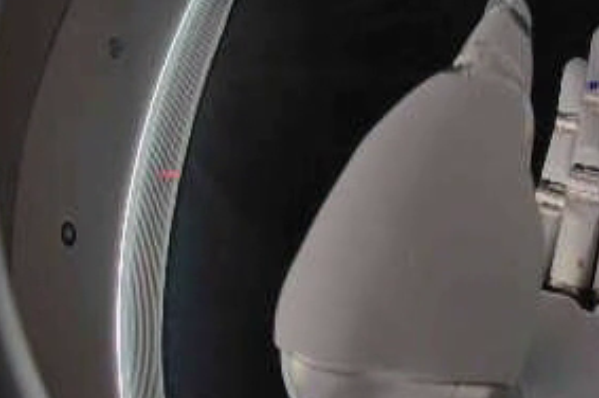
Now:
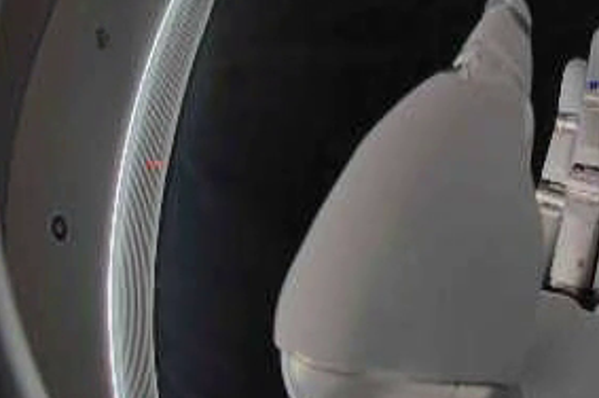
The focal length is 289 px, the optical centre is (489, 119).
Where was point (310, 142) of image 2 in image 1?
[323, 161]
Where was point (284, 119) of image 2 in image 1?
[298, 136]
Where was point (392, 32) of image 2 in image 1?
[406, 53]
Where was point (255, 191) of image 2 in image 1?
[267, 207]
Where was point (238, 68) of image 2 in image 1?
[251, 83]
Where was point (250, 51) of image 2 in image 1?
[264, 67]
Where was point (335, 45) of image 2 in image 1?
[349, 64]
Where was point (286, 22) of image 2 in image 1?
[300, 39]
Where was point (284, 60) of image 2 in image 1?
[298, 77]
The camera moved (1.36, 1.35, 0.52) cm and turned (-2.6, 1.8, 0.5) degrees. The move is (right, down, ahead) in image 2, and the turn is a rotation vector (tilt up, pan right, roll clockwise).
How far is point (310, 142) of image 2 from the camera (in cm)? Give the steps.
Match in image 1: (323, 161)
Lens distortion: too large to triangulate
Estimated depth ≈ 73.1 cm
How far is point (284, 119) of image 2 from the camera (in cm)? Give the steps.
Match in image 1: (298, 136)
Lens distortion: too large to triangulate
Estimated depth ≈ 77.3 cm
